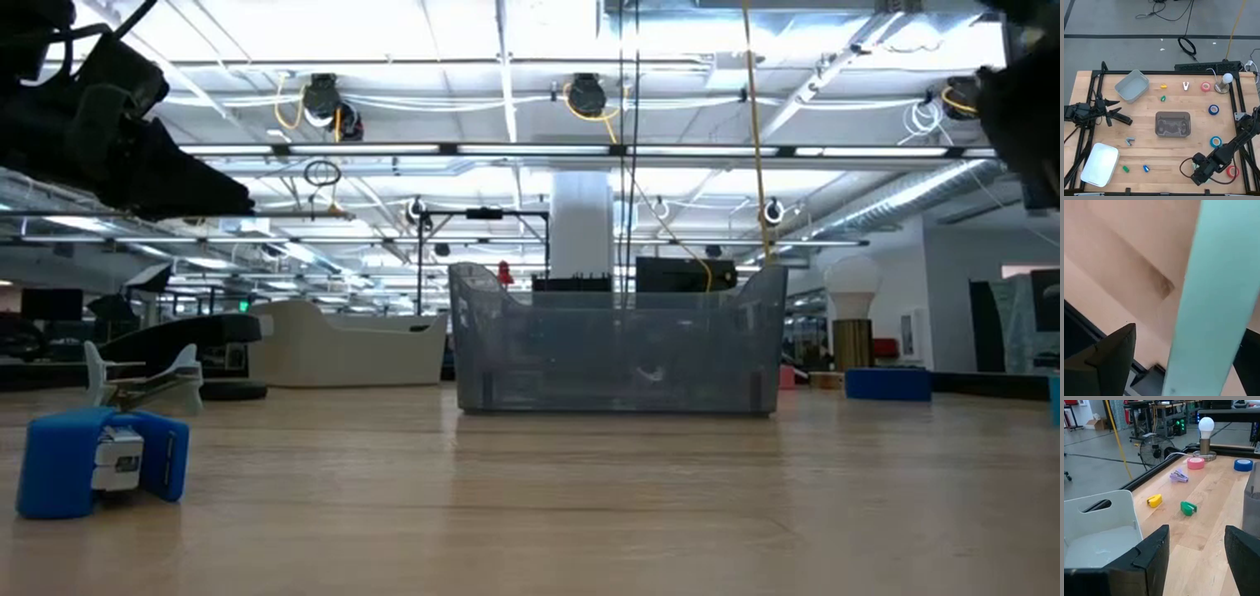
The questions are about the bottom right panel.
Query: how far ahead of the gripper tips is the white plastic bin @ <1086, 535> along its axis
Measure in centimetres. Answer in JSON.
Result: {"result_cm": 19.6}
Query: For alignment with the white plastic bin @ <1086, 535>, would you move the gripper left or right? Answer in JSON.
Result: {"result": "left"}
